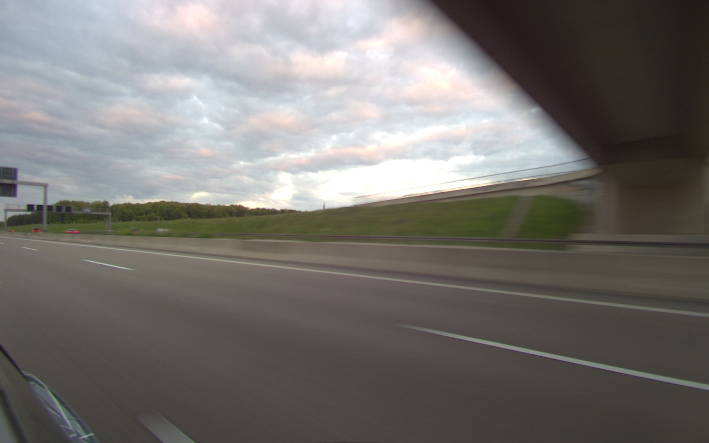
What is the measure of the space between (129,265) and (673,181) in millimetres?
30640

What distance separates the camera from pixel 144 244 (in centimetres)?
2513

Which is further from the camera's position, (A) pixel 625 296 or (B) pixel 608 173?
(B) pixel 608 173

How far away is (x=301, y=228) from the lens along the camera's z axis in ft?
163

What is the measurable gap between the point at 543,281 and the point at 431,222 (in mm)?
29393

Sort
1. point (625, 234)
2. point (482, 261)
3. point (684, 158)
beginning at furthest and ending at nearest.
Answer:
point (625, 234)
point (684, 158)
point (482, 261)

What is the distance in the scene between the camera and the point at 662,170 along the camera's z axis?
21.1 meters

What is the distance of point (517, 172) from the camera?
3632cm

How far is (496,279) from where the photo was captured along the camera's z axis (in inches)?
363

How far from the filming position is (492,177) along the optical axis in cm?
3793

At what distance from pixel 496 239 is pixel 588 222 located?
8123 millimetres

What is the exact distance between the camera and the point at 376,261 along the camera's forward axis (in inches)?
470

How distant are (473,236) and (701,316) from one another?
89.5 feet

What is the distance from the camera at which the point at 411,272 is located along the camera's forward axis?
35.6ft

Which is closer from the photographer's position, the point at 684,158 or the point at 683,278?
the point at 683,278

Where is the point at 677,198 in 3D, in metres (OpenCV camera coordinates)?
(21.16, -1.38, 23.76)

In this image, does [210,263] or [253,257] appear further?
[253,257]

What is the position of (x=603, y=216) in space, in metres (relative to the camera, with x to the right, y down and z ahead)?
(18.68, -0.28, 27.05)

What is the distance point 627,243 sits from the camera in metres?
21.9

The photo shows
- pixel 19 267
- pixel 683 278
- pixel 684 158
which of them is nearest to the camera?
pixel 683 278

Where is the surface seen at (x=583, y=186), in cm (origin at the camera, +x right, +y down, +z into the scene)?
(2036, -281, 3198)

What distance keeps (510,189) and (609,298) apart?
31.7 m

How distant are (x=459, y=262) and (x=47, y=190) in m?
63.7
